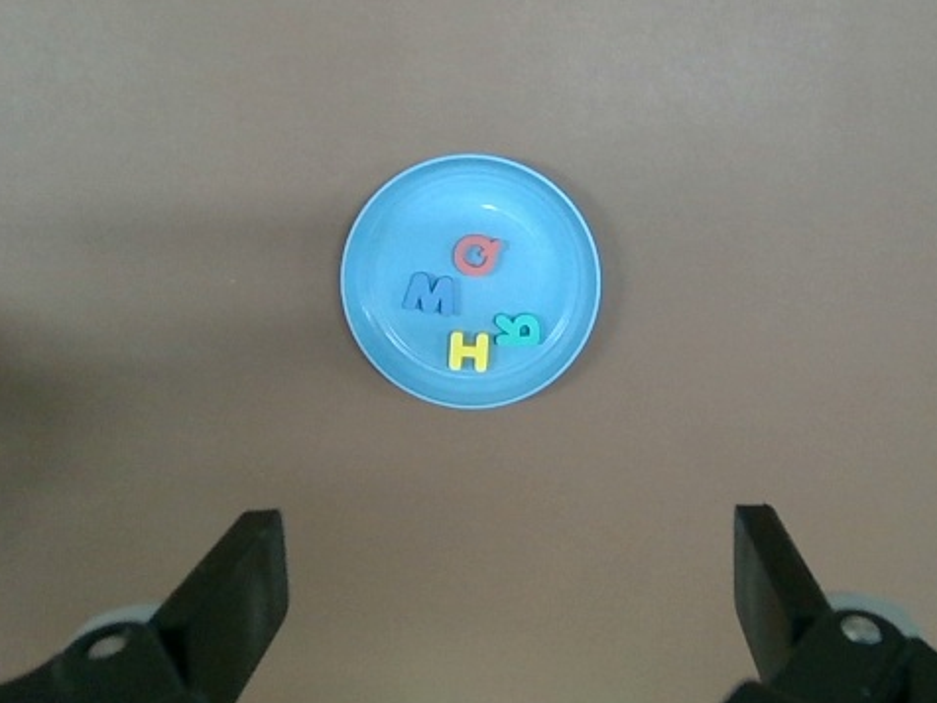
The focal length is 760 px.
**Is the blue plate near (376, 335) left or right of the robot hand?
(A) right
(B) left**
B

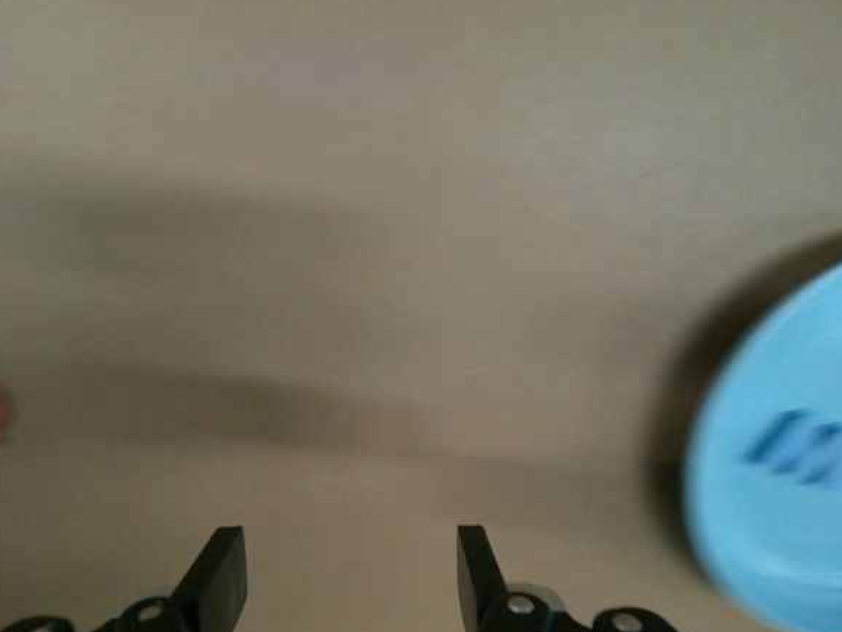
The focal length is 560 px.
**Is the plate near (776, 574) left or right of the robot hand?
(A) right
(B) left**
A

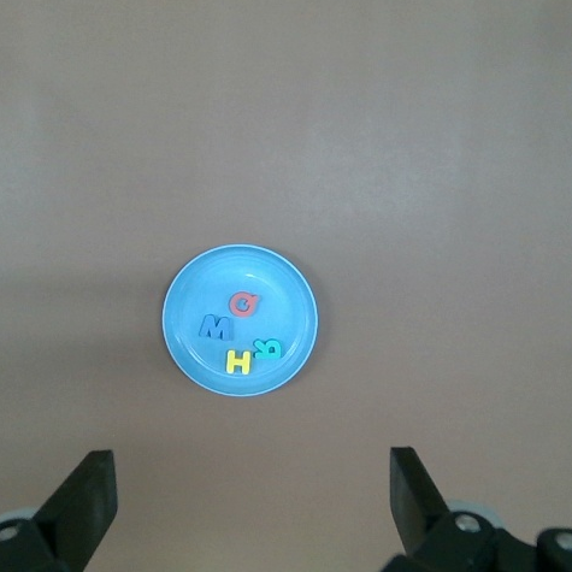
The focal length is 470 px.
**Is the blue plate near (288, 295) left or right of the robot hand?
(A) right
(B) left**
A

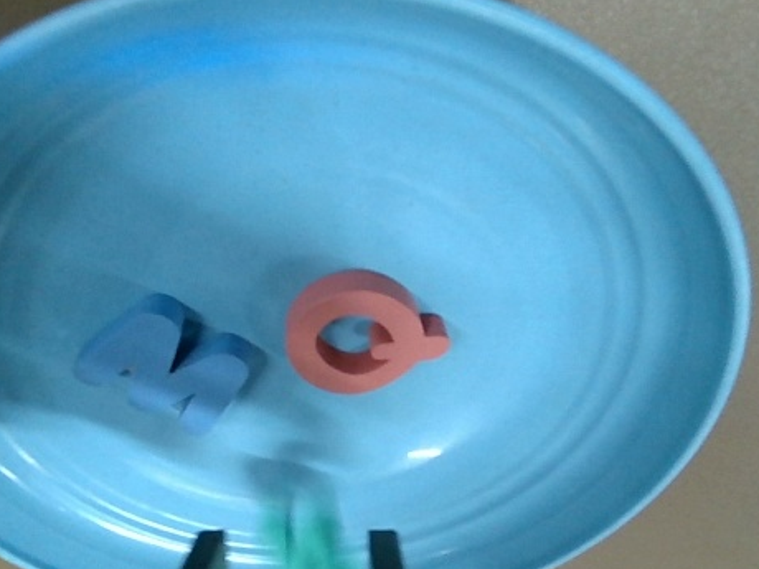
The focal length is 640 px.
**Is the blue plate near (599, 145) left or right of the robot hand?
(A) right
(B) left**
A

